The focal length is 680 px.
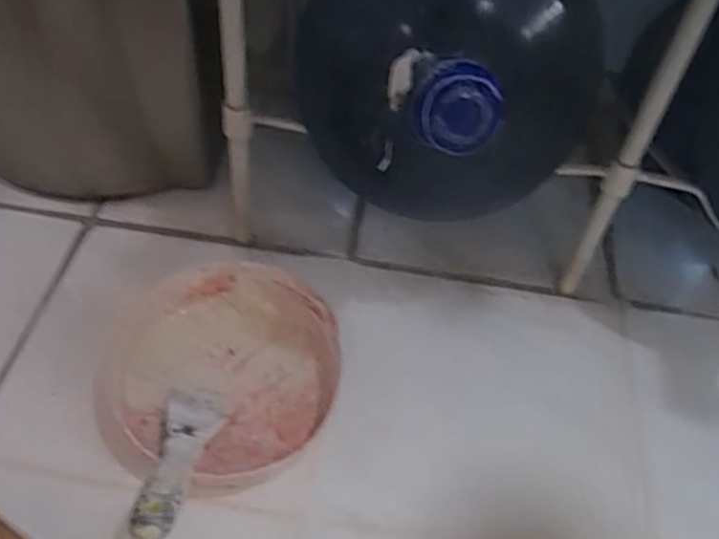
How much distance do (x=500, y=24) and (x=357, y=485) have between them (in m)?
0.409

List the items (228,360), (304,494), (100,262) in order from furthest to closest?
(100,262) > (228,360) > (304,494)

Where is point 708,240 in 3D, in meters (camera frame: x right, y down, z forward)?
(0.404, -0.034, 0.800)

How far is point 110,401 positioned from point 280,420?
0.159m

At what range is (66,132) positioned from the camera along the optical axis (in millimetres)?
776

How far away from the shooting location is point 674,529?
0.580 m

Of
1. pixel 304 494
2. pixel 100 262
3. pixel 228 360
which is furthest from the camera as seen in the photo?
pixel 100 262

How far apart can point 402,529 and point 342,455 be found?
81mm

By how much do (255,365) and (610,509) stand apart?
343 millimetres

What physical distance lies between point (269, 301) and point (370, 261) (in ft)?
0.482

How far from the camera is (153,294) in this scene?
0.660 meters

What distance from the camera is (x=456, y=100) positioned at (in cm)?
43.4

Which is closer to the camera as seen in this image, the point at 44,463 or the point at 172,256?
the point at 44,463

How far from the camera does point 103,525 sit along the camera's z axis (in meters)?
0.544

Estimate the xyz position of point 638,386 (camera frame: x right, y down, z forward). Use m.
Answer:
(0.278, 0.117, 0.684)

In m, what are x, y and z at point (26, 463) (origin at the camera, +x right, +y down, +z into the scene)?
(-0.288, 0.168, 0.576)

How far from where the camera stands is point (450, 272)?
76.2 centimetres

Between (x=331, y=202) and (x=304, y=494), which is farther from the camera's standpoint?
(x=331, y=202)

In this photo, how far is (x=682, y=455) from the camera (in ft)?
2.068

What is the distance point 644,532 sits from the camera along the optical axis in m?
0.575

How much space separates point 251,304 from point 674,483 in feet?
1.386

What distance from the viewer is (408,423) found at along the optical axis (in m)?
0.638

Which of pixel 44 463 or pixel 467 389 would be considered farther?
pixel 467 389
